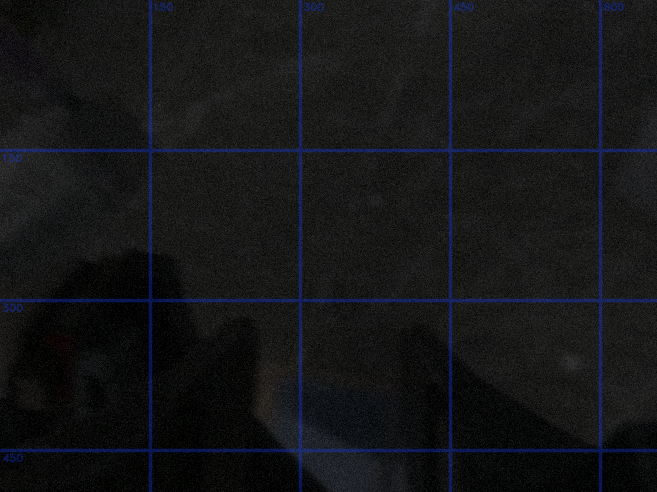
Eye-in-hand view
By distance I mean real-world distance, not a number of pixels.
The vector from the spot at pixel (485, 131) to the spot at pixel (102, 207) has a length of 17.7 cm.
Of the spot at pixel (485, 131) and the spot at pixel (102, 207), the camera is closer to the spot at pixel (102, 207).
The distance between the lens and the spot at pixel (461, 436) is 7.9 cm.
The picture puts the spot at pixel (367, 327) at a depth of 31.2 cm.
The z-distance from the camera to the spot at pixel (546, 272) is 27.3 cm.
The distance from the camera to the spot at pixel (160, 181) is 38.2 cm.
